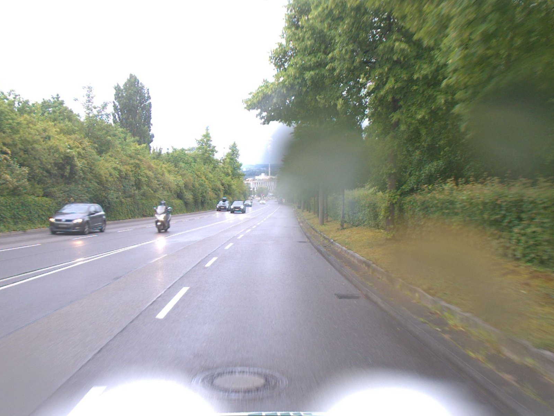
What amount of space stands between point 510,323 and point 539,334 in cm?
54

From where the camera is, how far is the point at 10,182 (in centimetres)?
2587

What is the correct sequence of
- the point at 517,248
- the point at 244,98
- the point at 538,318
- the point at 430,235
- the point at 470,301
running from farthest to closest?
the point at 244,98, the point at 430,235, the point at 517,248, the point at 470,301, the point at 538,318

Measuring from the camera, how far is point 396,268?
416 inches

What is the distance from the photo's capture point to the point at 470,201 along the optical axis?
10844 mm

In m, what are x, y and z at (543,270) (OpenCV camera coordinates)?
(3.64, 0.81, 7.75)

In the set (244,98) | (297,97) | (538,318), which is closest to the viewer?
(538,318)

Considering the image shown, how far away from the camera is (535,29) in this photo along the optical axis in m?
5.44

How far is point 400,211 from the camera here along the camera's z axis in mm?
16505

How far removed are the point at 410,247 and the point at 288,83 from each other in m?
5.22

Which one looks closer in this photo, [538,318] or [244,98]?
[538,318]

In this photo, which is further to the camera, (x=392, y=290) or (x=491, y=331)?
(x=392, y=290)

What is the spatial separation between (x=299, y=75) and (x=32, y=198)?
18327mm

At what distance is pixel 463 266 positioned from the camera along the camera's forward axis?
925 cm

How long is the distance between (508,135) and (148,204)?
38.2m

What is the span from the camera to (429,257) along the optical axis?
11.3 metres

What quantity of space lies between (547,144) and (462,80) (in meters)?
7.47

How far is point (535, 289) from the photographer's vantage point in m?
6.79

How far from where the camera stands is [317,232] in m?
27.4

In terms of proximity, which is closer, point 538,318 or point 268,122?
point 538,318

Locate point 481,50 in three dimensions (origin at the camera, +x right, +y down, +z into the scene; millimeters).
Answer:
(2020, -1484, 5561)

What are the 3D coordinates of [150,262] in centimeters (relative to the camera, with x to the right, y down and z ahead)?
(-330, 136, 1453)

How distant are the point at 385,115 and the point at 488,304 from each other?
427 inches
